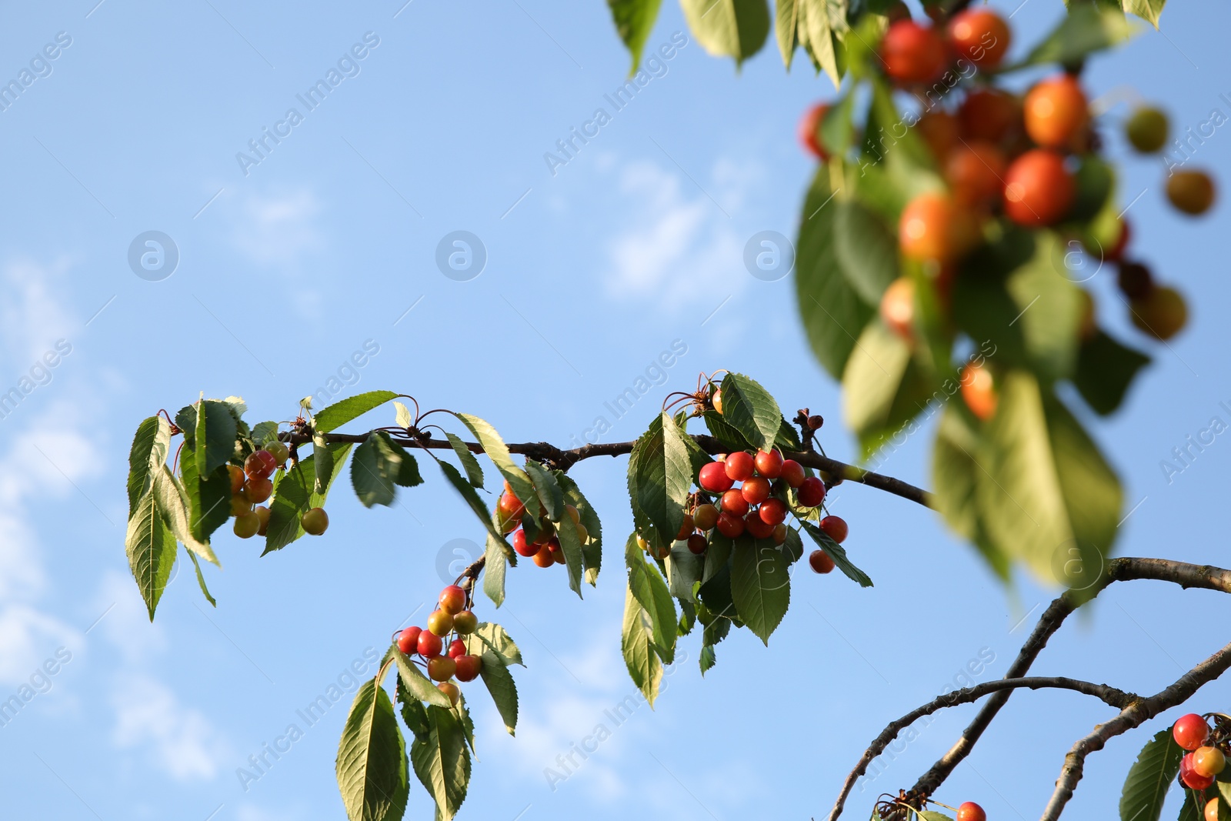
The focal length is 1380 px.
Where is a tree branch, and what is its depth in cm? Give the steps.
Position in the image: (625, 445)
Opposite edges: (280, 436), (929, 495)
Apparent size = √((929 - 280)² + (495 - 436)²) = 652 px
True size ≈ 42.7 cm
Distance from the camera = focal length × true size / apparent size = 1380 × 42.7 / 652 = 90.4 cm
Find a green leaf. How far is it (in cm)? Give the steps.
Position in the image: (826, 283)
Opposite edges: (816, 172), (836, 377)
Apparent size = √((836 - 816)² + (377 - 172)²) = 206 px
True size ≈ 5.5 cm
Distance from the camera = focal length × true size / apparent size = 1380 × 5.5 / 206 = 36.8 cm
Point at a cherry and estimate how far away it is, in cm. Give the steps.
Position in the image: (1038, 188)
Opposite edges: (1025, 225), (1052, 151)
Apparent size = √((1052 - 1025)² + (225 - 151)²) = 79 px
True size ≈ 1.9 cm
Distance from the camera = focal length × true size / apparent size = 1380 × 1.9 / 79 = 33.2 cm
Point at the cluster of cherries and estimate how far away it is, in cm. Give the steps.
Position in the image: (435, 642)
Opposite edges: (445, 589), (449, 701)
Apparent size = √((449 - 445)² + (701 - 589)²) = 112 px
True size ≈ 7.4 cm
Distance from the camera = focal length × true size / apparent size = 1380 × 7.4 / 112 = 91.2 cm
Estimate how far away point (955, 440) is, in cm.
34.9
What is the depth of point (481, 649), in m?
0.905
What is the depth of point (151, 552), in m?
0.758
